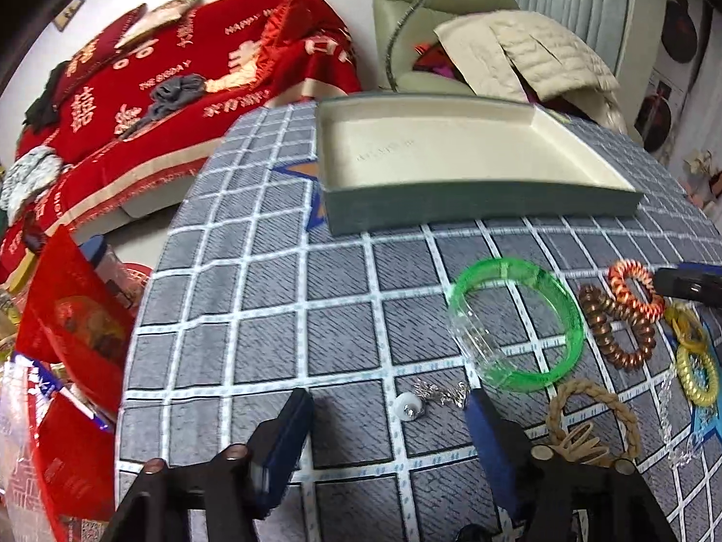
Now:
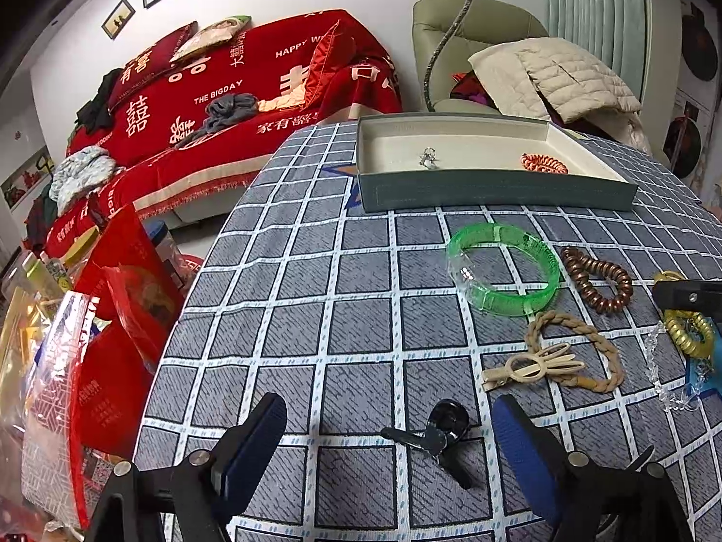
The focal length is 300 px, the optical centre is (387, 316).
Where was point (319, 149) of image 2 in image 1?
[270, 141]
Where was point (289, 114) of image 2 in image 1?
[238, 94]
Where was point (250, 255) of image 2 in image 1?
[192, 307]
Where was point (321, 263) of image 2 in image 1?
[282, 324]
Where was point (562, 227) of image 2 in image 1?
[571, 249]
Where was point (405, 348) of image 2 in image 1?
[409, 454]
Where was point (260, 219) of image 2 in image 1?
[200, 250]
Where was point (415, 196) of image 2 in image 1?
[397, 214]
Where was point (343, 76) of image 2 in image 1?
[296, 50]
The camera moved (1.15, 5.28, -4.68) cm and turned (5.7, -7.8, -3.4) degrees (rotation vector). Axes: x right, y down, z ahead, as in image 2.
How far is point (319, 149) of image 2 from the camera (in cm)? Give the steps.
In image 1: (270, 141)
Lens distortion: too large to triangulate
Estimated depth: about 35.2 cm
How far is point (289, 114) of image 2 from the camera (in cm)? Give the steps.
In image 1: (238, 94)
Lens distortion: too large to triangulate
Estimated depth: about 89.8 cm
